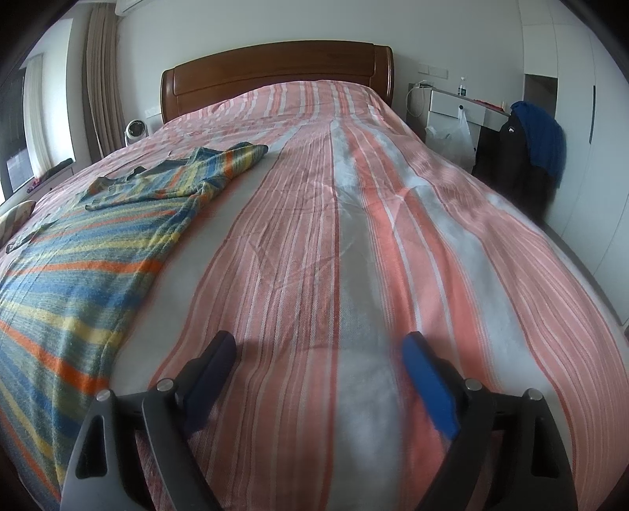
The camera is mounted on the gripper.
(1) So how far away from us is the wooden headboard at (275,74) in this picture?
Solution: 1.258 m.
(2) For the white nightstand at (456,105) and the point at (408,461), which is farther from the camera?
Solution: The white nightstand at (456,105).
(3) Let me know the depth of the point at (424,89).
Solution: 1.140 m.
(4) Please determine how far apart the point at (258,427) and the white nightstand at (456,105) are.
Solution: 1.733 m.
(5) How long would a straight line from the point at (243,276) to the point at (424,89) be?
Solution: 1.731 m.
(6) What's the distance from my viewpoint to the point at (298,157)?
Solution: 0.318 m.
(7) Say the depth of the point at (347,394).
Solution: 0.083 m.
